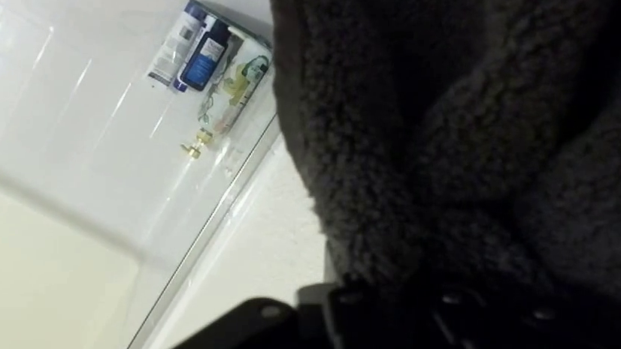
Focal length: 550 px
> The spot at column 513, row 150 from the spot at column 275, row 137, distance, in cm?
Roughly 60.9 cm
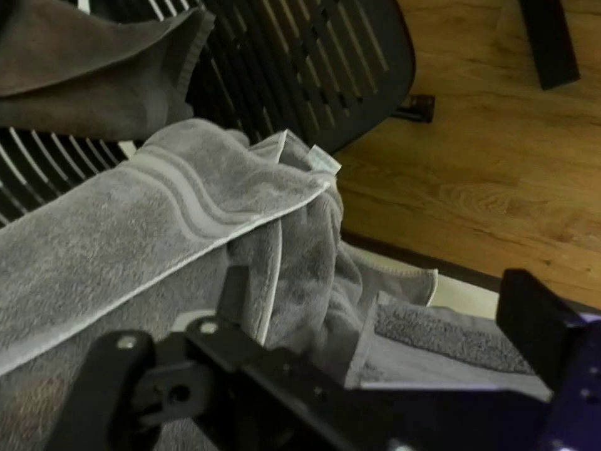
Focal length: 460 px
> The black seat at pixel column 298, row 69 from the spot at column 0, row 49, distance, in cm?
Roughly 40.7 cm
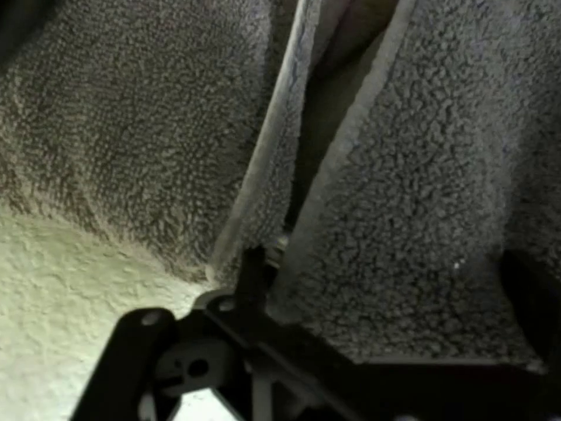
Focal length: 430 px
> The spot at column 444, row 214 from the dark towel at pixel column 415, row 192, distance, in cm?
Roughly 1.2 cm
